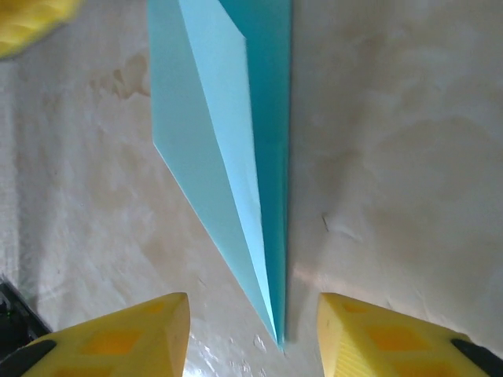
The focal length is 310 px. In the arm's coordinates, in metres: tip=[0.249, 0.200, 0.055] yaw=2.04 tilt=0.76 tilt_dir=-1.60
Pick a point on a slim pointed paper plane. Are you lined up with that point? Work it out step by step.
Slim pointed paper plane: at (221, 53)
Spot straight below the gripper: (324, 266)
Error right in the image: about -0.051 m
Error up in the image: about 0.094 m
Image right, in the arm's axes = (cos(yaw), sin(yaw)) = (cos(2.04), sin(2.04)) = (-0.452, 0.892)
Image up, in the arm's axes = (-sin(yaw), cos(yaw)) = (-0.892, -0.452)
Move = error right * image right + error up * image up = -0.051 * (-0.452, 0.892) + 0.094 * (-0.892, -0.452) = (-0.061, -0.088) m
Target = tip + move = (0.249, 0.200) + (-0.061, -0.088) = (0.188, 0.112) m
Distance to move = sqrt((-0.061)^2 + (-0.088)^2) = 0.107 m
Lined up (within 0.02 m)? 0.107 >= 0.02, so no
